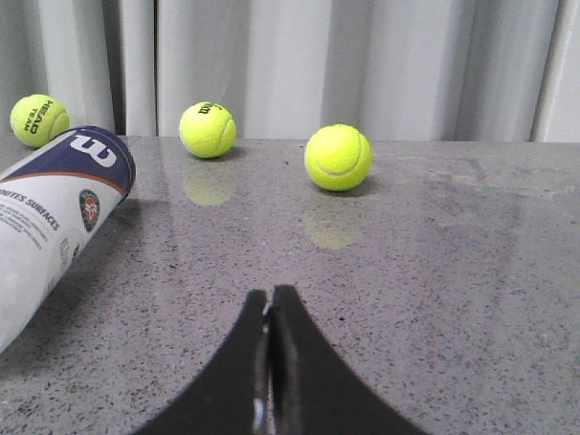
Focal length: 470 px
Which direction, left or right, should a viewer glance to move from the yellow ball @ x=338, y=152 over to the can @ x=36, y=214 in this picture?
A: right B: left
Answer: B: left
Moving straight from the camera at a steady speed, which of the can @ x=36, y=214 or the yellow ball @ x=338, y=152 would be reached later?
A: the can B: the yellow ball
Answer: B: the yellow ball
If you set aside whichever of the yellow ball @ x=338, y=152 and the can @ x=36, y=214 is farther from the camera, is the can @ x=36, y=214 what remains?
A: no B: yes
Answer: B: yes
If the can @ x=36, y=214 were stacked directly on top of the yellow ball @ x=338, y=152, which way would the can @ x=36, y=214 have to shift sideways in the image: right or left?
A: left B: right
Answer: B: right
